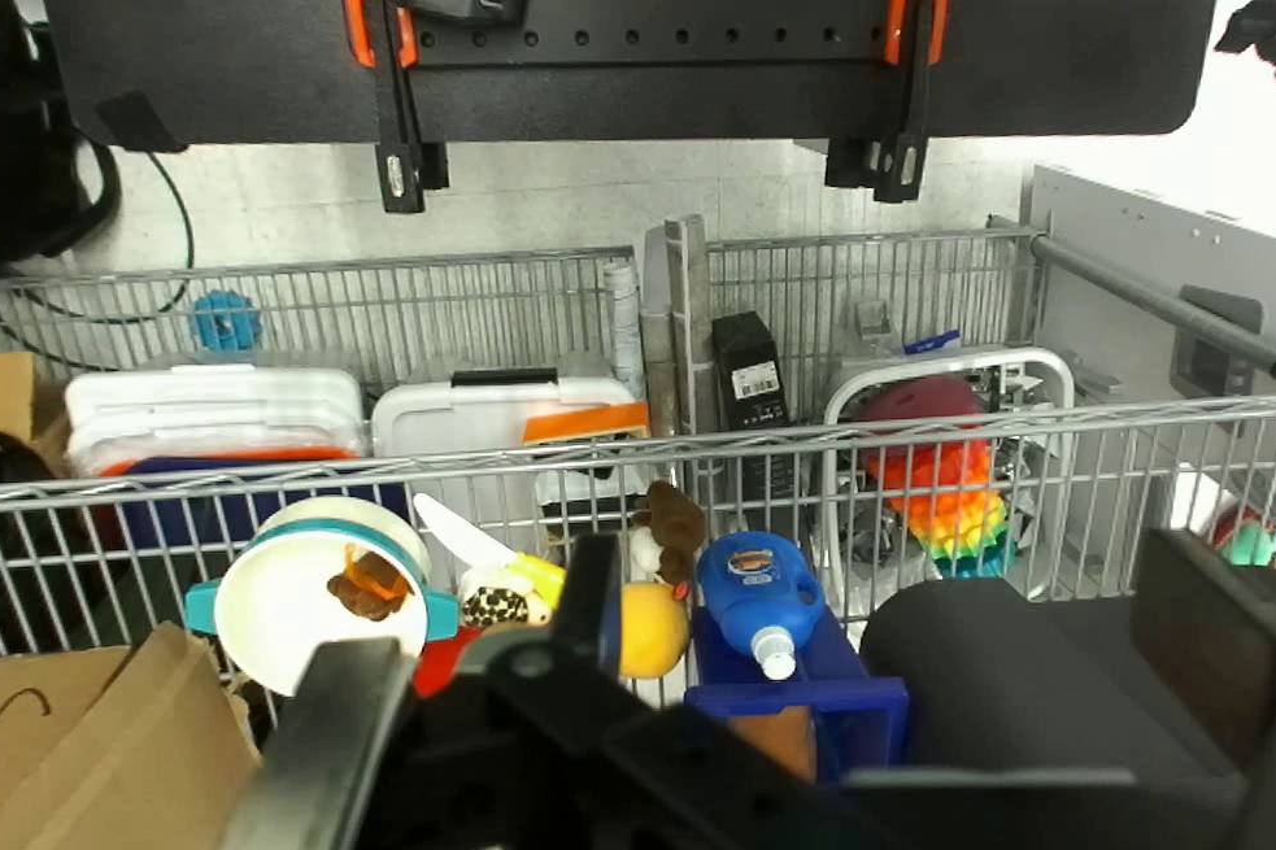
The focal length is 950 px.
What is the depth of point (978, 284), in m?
1.29
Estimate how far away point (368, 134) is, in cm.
49.2
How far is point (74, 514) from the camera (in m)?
0.66
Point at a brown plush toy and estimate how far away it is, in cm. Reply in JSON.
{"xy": [670, 534], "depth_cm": 62.2}
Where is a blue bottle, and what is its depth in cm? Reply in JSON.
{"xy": [762, 592], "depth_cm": 59.8}
